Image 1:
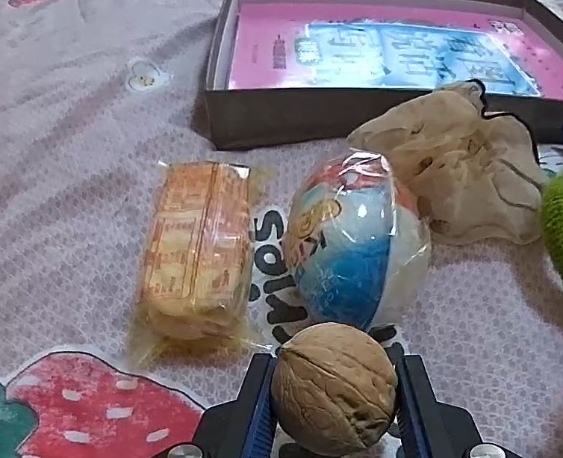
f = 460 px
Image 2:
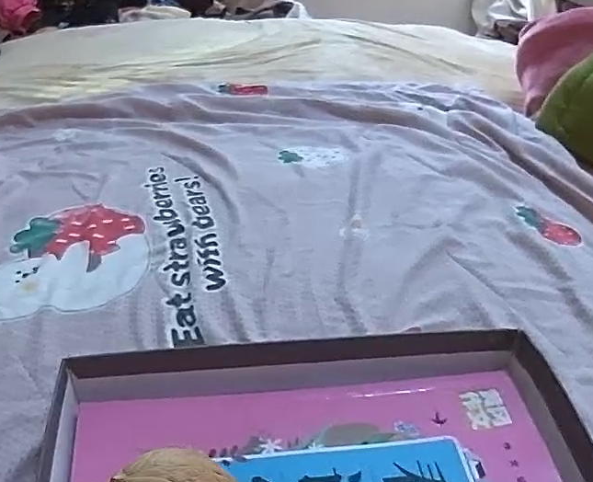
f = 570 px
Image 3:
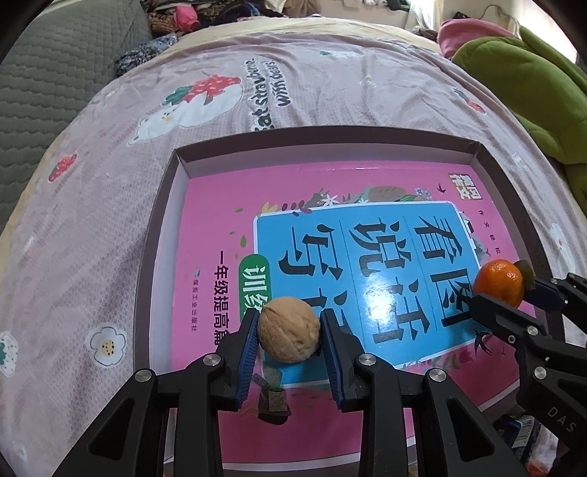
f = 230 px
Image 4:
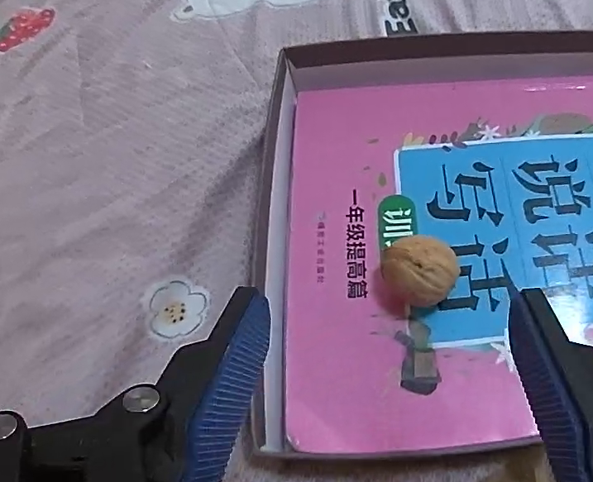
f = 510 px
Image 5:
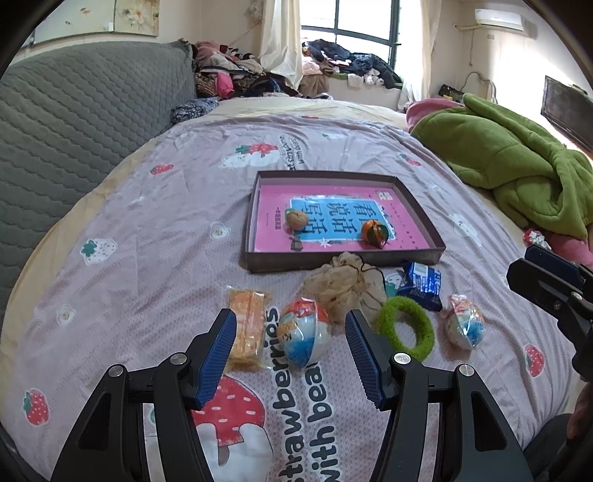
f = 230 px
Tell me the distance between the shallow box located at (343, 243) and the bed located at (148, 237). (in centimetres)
31.4 cm
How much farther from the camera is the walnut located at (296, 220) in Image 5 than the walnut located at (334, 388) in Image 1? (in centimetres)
24.1 cm
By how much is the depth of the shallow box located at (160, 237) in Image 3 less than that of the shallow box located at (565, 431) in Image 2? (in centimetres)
16.7 cm
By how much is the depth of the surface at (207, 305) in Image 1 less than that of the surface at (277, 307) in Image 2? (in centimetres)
25.6 cm
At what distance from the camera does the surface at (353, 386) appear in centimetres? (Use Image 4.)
22.3 cm
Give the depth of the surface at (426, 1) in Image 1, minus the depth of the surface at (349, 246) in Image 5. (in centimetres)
6.3 cm
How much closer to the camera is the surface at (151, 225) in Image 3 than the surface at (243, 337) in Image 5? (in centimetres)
7.5 cm
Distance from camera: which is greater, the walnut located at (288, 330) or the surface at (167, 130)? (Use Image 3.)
the surface at (167, 130)
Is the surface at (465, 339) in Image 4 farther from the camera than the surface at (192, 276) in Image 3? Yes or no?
yes
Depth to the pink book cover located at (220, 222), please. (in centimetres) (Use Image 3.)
16.1 cm
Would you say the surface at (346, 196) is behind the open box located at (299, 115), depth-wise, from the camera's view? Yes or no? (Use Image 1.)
no
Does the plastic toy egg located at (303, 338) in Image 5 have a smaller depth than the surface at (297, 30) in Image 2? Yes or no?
yes
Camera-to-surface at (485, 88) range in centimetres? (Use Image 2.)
100.2 cm
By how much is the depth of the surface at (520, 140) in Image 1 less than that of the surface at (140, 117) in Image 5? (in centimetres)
50.9 cm
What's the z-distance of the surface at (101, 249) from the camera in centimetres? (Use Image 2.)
44.7 cm
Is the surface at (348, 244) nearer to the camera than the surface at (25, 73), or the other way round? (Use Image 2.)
the surface at (348, 244)
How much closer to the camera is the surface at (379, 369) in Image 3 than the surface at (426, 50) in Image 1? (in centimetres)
26.2 cm
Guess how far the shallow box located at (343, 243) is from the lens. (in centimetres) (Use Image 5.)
33.5 cm
